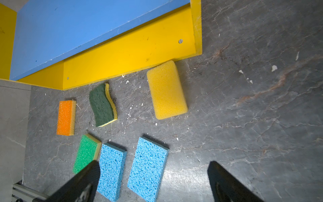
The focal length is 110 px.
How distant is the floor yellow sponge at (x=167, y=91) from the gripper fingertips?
17 cm
